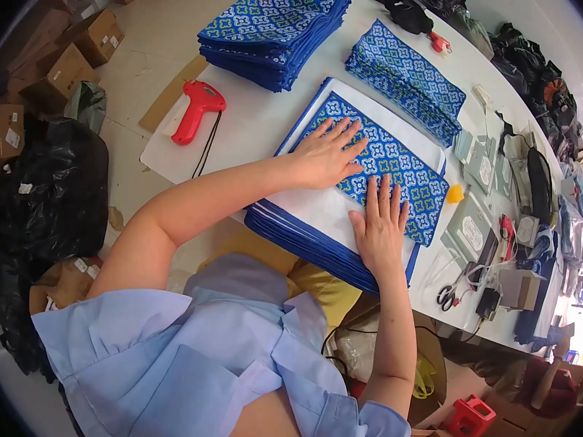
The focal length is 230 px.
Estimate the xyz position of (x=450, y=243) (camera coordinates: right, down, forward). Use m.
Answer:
(0.353, 0.058, 0.406)

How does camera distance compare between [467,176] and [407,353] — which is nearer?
[407,353]

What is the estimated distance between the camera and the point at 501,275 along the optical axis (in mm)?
432

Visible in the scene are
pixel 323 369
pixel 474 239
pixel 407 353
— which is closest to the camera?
pixel 323 369

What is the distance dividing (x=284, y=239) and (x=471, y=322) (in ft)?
1.807

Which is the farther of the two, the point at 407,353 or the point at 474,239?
the point at 474,239

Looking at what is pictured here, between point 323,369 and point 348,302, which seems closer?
point 323,369

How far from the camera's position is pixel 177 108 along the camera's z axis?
0.337m

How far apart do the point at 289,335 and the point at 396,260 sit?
18.5cm

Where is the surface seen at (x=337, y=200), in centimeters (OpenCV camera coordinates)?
(7.1, -2.8, 34.4)

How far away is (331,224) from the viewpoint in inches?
13.52

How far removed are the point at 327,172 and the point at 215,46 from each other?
10.37 inches

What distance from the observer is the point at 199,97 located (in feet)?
1.088

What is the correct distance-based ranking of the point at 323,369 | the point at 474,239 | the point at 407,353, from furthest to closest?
the point at 474,239 > the point at 407,353 > the point at 323,369

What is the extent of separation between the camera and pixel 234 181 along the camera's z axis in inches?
10.36

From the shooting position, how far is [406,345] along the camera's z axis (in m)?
0.276

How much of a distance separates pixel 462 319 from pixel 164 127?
794 mm

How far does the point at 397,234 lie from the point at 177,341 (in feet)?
1.090

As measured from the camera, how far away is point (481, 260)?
1.328ft

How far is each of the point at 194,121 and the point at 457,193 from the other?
55.8 cm

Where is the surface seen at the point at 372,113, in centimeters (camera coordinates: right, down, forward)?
(15.1, -19.8, 37.0)

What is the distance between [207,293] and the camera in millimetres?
387

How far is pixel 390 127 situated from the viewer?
0.373 meters
